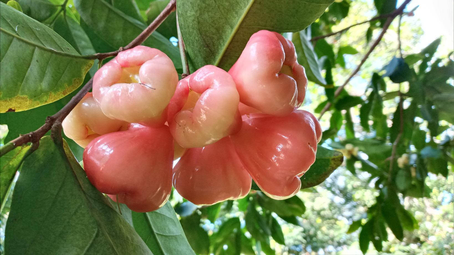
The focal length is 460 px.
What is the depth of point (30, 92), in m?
0.256
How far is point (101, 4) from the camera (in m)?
0.381
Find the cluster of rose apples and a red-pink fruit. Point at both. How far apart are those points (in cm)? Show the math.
Cluster of rose apples: at (197, 126), depth: about 23.7 cm
Red-pink fruit: at (278, 149), depth: about 25.6 cm
Gap across the image: about 4.5 cm
Depth gap = 25.6 - 23.7 = 1.9 cm
Total distance = sqrt(gap across the image^2 + depth gap^2) = sqrt(4.5^2 + 1.9^2) = 4.9 cm
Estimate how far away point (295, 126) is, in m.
0.256
